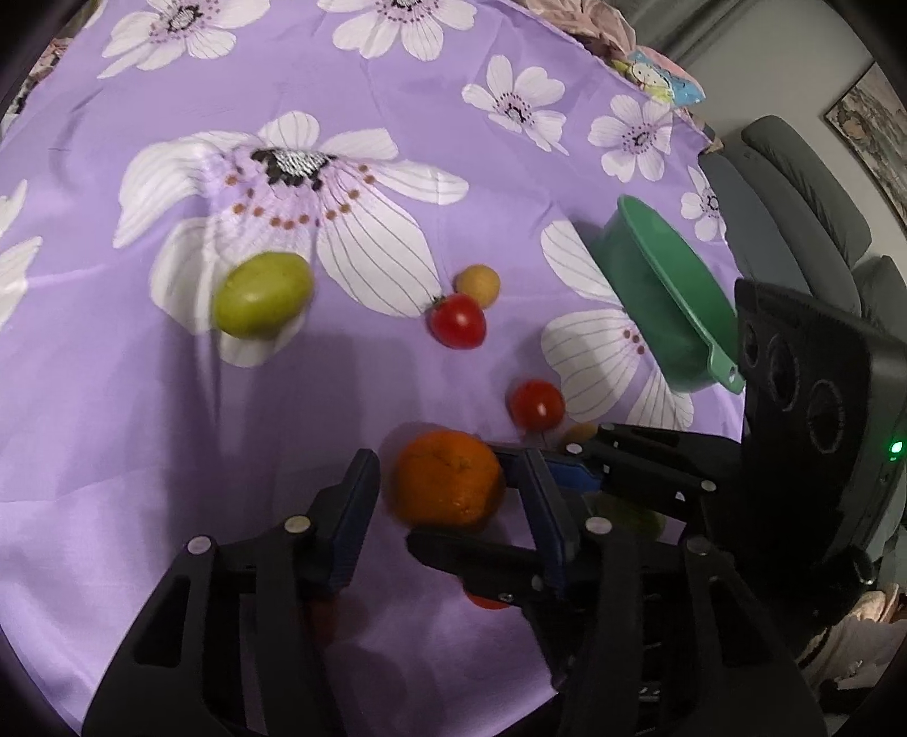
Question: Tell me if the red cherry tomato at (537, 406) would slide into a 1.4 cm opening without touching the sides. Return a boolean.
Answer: false

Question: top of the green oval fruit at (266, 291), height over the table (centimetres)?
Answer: 3.0 cm

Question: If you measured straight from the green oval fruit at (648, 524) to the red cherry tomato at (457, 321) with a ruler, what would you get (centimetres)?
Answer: 15.0 cm

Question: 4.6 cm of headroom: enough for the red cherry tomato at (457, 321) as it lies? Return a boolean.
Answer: true

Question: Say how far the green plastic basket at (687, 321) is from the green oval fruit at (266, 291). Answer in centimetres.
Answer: 25.2 cm

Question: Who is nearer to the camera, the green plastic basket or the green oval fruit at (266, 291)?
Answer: the green oval fruit

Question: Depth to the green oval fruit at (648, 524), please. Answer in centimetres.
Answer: 15.3 cm

